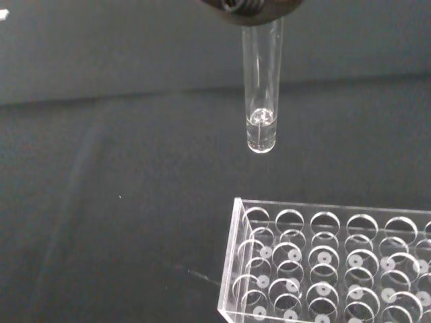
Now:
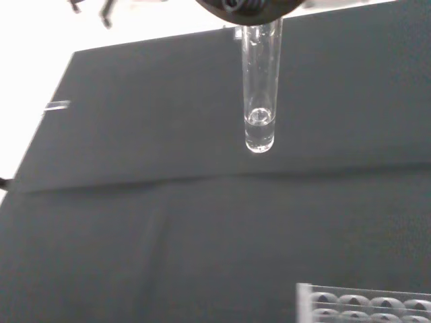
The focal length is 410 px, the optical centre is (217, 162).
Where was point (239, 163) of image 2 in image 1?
[190, 79]
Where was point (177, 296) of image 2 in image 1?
[113, 218]
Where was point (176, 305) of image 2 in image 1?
[111, 227]
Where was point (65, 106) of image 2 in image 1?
[4, 17]
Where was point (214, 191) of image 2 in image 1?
[161, 109]
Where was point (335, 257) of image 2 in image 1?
[285, 176]
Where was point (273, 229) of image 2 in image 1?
[222, 149]
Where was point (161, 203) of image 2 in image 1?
[101, 122]
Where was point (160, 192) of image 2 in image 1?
[101, 110]
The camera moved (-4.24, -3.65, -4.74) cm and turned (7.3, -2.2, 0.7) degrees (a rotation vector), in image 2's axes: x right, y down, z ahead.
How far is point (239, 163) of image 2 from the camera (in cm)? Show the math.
Match in image 1: (190, 79)
Lens distortion: small
Corrected for the turn = (190, 79) rotated by (-7.3, 2.2, -0.7) degrees = (205, 133)
Shift in x = 205 - 239 = -34 px
Pixels from centre = 205 - 217 = -12 px
Depth = (focal length * move right - pixels from centre * move ahead) / shift = (410 * (-4.24) - (-12) * (-4.74)) / (-34) = (-1738.4 - 56.88) / (-34) = -1795.28 / (-34) = 52.8 cm
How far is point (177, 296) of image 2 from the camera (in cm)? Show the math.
Match in image 1: (113, 218)
Lens distortion: small
Corrected for the turn = (113, 218) rotated by (-7.3, 2.2, -0.7) degrees = (128, 273)
Shift in x = 128 - 177 = -49 px
Pixels from centre = 128 - 217 = -89 px
Depth = (focal length * move right - pixels from centre * move ahead) / shift = (410 * (-4.24) - (-89) * (-4.74)) / (-49) = (-1738.4 - 421.86) / (-49) = -2160.26 / (-49) = 44.1 cm
